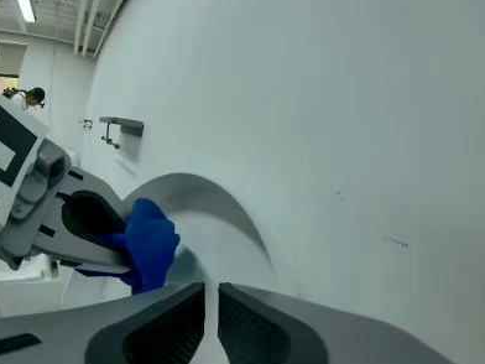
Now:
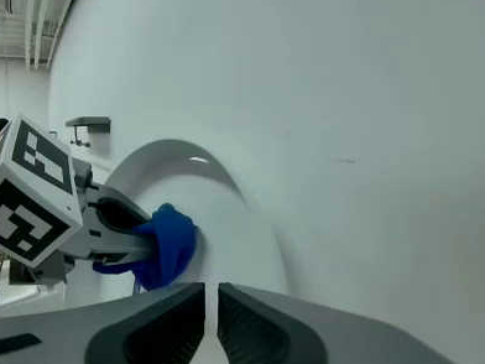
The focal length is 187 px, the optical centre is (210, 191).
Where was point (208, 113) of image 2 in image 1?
[247, 143]
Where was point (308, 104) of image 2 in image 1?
[370, 161]
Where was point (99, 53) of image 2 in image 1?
[143, 54]
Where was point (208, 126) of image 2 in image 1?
[244, 159]
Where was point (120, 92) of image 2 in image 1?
[157, 98]
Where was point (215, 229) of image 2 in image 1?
hidden
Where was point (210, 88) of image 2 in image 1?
[254, 115]
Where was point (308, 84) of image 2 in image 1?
[374, 136]
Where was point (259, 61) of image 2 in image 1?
[317, 94]
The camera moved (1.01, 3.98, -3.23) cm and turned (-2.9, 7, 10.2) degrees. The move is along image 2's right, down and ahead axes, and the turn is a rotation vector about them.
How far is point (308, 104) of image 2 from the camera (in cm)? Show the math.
In image 1: (370, 161)
Lens distortion: too large to triangulate
Depth by eye: about 18.8 cm
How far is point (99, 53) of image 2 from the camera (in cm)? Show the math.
In image 1: (143, 54)
Lens distortion: too large to triangulate
Depth by eye: about 62.4 cm
